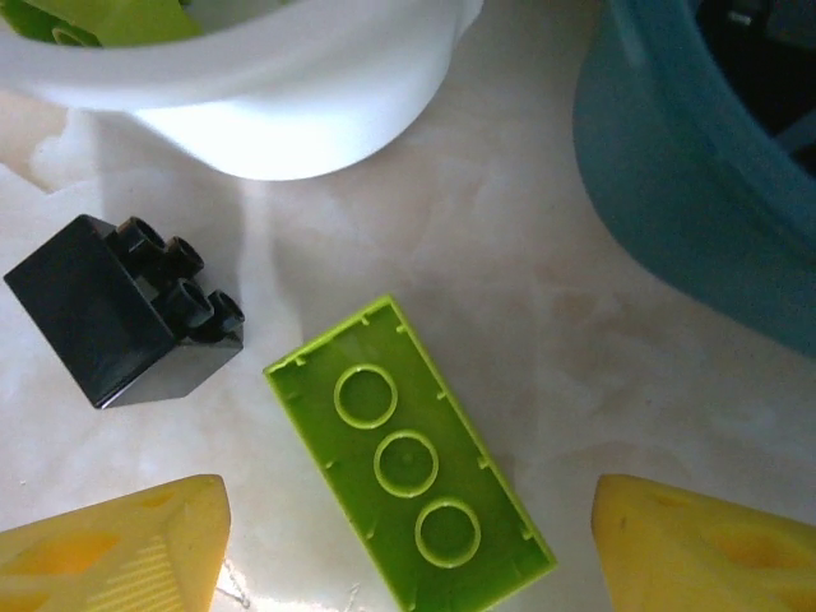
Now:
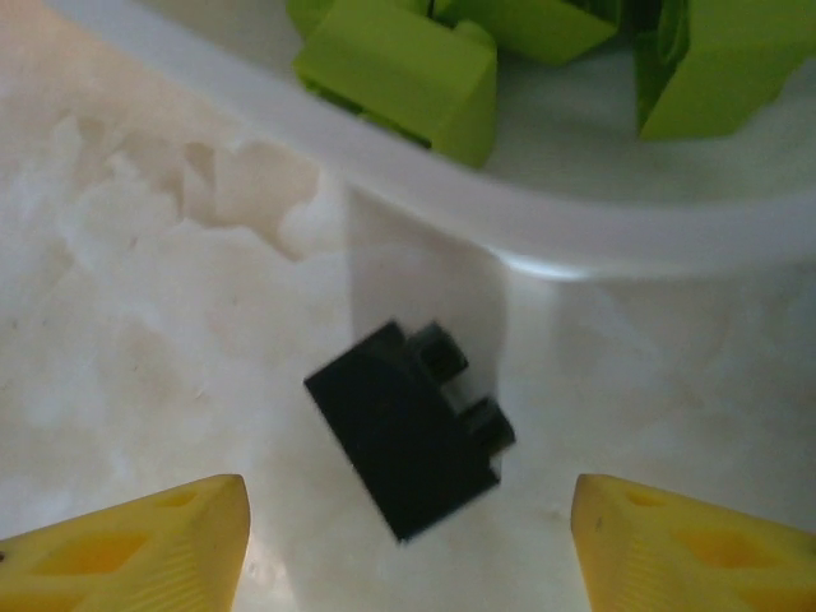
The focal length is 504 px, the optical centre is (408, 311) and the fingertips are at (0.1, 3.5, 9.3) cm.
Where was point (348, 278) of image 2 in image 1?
[100, 203]
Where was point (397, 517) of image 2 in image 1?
[92, 389]
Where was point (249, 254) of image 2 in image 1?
[3, 188]
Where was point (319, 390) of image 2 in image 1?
[17, 286]
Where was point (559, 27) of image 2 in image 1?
out of view
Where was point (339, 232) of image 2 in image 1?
[90, 161]
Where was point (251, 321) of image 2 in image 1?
[8, 252]
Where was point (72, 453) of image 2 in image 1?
out of view
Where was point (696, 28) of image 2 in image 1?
out of view
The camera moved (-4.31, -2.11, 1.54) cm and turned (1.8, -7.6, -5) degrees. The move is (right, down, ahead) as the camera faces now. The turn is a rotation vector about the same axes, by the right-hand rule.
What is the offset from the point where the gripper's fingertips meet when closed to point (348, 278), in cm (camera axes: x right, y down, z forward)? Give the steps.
In image 1: (100, 203)
Lens distortion: small
Without the rotation = (100, 203) rotated by (-1.8, 7.6, 5) degrees = (196, 204)
Parallax in x = 196 − 348 = -152 px
Pixels from centre = 196 − 408 = -212 px
Depth = (focal length × move right − pixels from centre × move ahead) ÷ parallax = (504 × (-4.31) − (-212) × 1.54) ÷ (-152) = (-2172.24 − (-326.48)) ÷ (-152) = -1845.76 ÷ (-152) = 12.1 cm
Right of the camera = (x − centre x) × depth ÷ focal length = (348 − 408) × 12.1 ÷ 504 = -1.4 cm
Down from the camera = (y − centre y) × depth ÷ focal length = (278 − 311) × 12.1 ÷ 504 = -0.8 cm
Offset = (right, down, depth) − fingertips = (-1.4, -0.8, 12.1) − (0.1, 3.5, 9.3) = (-1.5, -4.3, 2.8) cm
Between the fingers? no
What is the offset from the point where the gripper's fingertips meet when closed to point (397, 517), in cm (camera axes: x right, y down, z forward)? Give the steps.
In image 1: (92, 389)
Lens distortion: small
Without the rotation = (92, 389) rotated by (-1.8, 7.6, 5) degrees = (172, 376)
Parallax in x = 172 − 397 = -225 px
Pixels from centre = 172 − 408 = -236 px
Depth = (focal length × move right − pixels from centre × move ahead) ÷ parallax = (504 × (-4.31) − (-236) × 1.54) ÷ (-225) = (-2172.24 − (-363.44)) ÷ (-225) = -1808.8 ÷ (-225) = 8.0 cm
Right of the camera = (x − centre x) × depth ÷ focal length = (397 − 408) × 8.0 ÷ 504 = -0.2 cm
Down from the camera = (y − centre y) × depth ÷ focal length = (517 − 311) × 8.0 ÷ 504 = 3.3 cm
Offset = (right, down, depth) − fingertips = (-0.2, 3.3, 8.0) − (0.1, 3.5, 9.3) = (-0.3, -0.2, -1.3) cm
Between the fingers? yes
